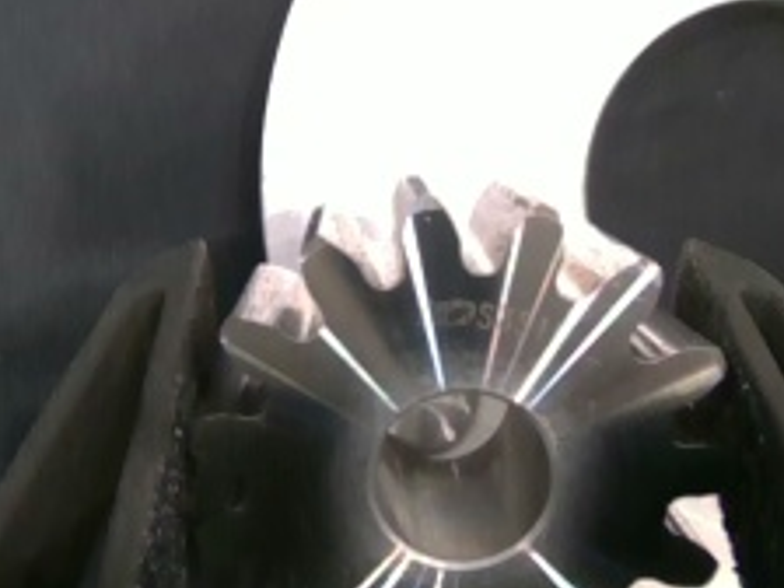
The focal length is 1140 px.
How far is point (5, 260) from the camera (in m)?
0.16
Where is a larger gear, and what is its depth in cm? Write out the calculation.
Location: (449, 456)
Endpoints: (228, 399), (667, 505)
Apparent size = √((667 − 228)² + (505 − 399)²) = 452 px
Physical size ≈ 4.2 cm
Depth = focal length × physical size ÷ apparent size = 1140 × 4.2 ÷ 452 = 10.6 cm
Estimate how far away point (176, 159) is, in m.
0.16
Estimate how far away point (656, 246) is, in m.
0.16
